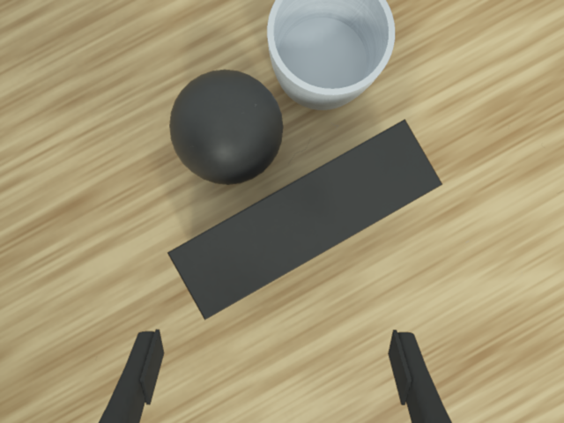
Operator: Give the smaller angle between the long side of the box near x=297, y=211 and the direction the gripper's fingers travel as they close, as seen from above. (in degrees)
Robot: 30°
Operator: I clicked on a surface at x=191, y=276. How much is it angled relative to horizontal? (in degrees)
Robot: 0°
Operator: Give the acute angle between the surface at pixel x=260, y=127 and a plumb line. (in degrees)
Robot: 51°
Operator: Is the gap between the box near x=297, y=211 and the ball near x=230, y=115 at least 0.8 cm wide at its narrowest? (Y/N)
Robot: Y
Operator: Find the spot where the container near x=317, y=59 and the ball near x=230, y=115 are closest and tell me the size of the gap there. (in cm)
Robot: 0.9 cm
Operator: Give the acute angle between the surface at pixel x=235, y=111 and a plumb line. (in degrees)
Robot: 78°
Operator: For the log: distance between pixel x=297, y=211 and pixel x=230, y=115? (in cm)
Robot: 5.2 cm
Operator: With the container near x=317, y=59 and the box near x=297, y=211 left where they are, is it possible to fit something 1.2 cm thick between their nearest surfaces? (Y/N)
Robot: Y
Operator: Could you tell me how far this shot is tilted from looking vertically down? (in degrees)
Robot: 2°
